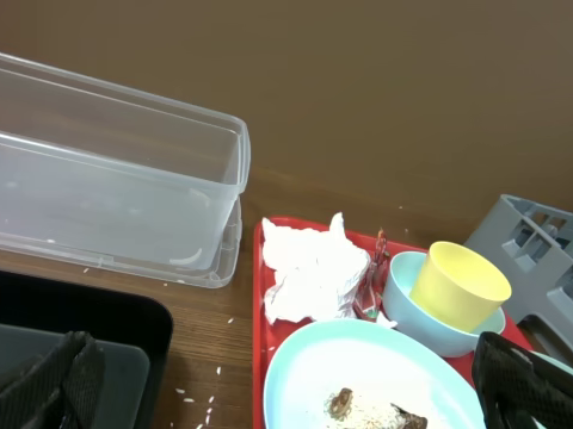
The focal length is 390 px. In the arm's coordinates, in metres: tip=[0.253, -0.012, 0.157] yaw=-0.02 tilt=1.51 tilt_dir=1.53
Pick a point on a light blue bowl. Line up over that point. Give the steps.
Light blue bowl: pixel (431, 328)
Going straight down, the gripper lands: below the image
Gap right in the image ≈ 0.176 m
Gap up in the image ≈ 0.182 m
Image right, in the arm's axes = (cos(yaw), sin(yaw)) = (cos(-0.02), sin(-0.02)) = (1.000, -0.020)
Image up, in the arm's axes = (-sin(yaw), cos(yaw)) = (0.020, 1.000)
Move = gap right · image right + gap up · image up = 0.176 · (1.000, -0.020) + 0.182 · (0.020, 1.000) = (0.180, 0.178) m
Goal = tip + move = (0.253, -0.012) + (0.180, 0.178) = (0.433, 0.166) m
Length of the move = √(0.180² + 0.178²) = 0.253 m
Lined up before the move (within 0.02 m)? 0.253 ≥ 0.02, so no
